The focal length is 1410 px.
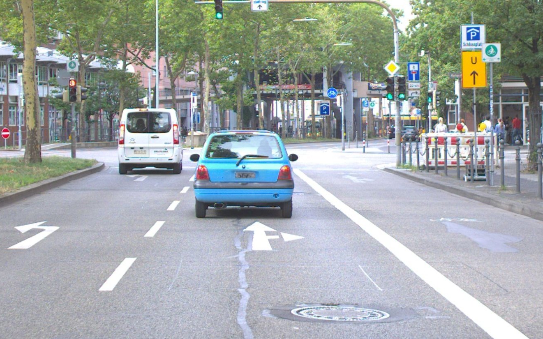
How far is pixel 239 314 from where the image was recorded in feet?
35.7

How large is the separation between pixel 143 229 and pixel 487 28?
16699 mm

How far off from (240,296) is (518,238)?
7132 millimetres

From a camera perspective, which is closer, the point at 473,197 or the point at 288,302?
the point at 288,302

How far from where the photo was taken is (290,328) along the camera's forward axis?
33.7 ft

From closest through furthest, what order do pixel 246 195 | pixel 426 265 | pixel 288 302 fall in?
pixel 288 302, pixel 426 265, pixel 246 195

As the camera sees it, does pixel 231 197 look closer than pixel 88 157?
Yes

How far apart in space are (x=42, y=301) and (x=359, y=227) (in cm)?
837

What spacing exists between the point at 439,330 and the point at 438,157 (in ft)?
106

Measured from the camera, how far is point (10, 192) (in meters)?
25.0

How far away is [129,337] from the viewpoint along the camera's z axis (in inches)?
385

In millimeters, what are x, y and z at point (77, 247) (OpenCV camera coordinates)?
(-2247, 901, 16324)

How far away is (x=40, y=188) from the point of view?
1120 inches

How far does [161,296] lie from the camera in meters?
11.9

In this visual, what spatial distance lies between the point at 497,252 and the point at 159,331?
281 inches

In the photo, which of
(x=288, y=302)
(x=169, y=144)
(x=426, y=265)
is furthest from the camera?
(x=169, y=144)

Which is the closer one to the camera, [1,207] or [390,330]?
[390,330]

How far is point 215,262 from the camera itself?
14.8m

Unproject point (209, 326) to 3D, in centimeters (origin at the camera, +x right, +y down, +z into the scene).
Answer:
(-46, 114, 1037)

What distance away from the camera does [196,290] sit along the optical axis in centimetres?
1240

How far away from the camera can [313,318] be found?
10.9m

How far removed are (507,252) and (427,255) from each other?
1.09 meters

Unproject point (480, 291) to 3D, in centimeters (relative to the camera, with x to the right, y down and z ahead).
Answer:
(188, 108, 1265)
